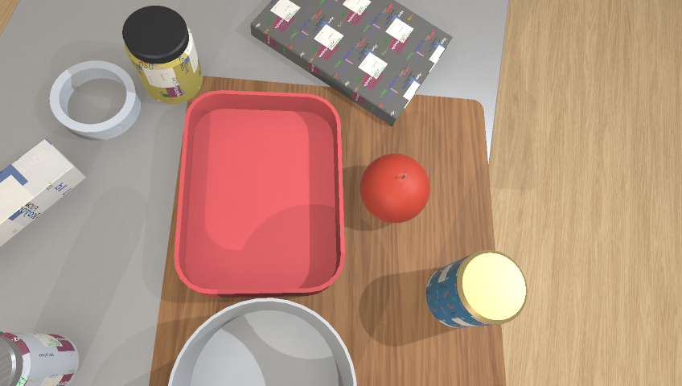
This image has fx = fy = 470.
Going by depth from the camera, is the book at (356, 47) the nearer one relative to the jar at (162, 54)?
=> No
Is the surface at (512, 323) more distant from the camera than 200 cm?
=> No
Quick sanity check: the tray at (260, 195) more than 30 cm out from the camera?
=> Yes
What distance is there between the jar at (162, 54) and the tray at (260, 195) (centimetres)?
=> 19.1 cm
Estimate the camera's range to the surface at (544, 125). I need it in centimetres.
=> 151.8 cm
At what distance from the camera does the surface at (446, 113) appear (centimetres)?
=> 64.7 cm
distance from camera to the surface at (137, 63) (centimetres)?
=> 51.6 cm
